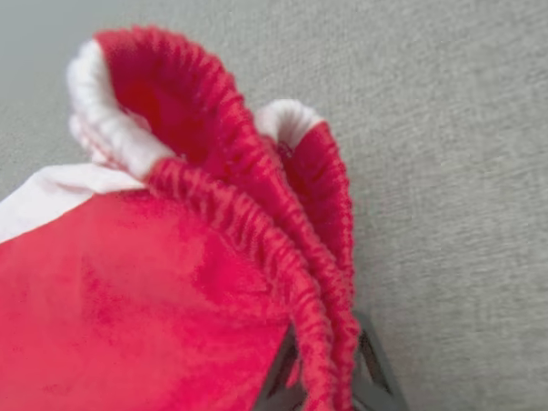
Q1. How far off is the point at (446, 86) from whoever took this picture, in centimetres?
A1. 14.4 cm

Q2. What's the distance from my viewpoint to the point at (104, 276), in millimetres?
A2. 166 mm

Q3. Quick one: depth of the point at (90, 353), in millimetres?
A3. 167 mm

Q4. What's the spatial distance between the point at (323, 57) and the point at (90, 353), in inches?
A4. 5.6 in

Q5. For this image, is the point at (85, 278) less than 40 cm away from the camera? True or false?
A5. true

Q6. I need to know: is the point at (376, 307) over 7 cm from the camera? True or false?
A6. true

